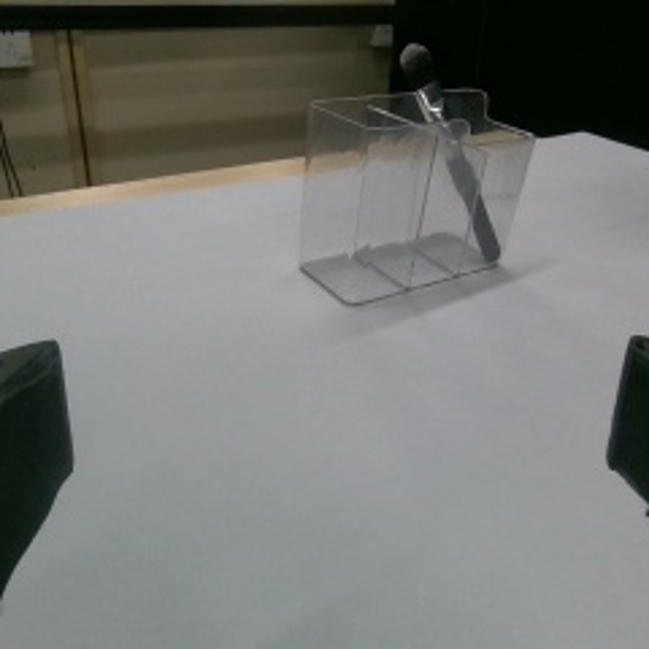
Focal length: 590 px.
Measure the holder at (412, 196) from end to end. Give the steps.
Real span ~ 12.0 cm
Opposite edges: (411, 291), (422, 91)
Span in the image = sqrt((422 - 411)**2 + (291 - 91)**2) = 200 px
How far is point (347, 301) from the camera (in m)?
0.332
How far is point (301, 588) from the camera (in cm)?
18.6
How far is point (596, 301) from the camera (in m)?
0.353
